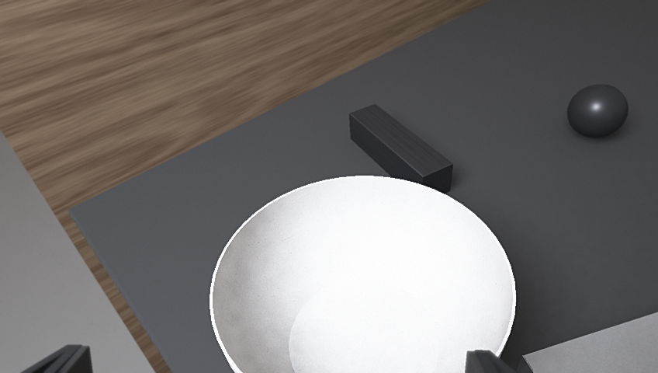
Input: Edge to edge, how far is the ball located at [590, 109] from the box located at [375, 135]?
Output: 11.1 cm
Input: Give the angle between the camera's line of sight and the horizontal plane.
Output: 40 degrees
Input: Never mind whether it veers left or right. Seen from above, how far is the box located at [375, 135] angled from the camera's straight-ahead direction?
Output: 24 degrees
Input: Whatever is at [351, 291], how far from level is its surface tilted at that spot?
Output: 0 degrees
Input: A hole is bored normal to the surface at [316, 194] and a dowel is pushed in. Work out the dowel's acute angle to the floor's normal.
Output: 86 degrees
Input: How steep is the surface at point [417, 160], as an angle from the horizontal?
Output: 0 degrees
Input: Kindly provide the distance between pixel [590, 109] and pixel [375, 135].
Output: 15.3 cm
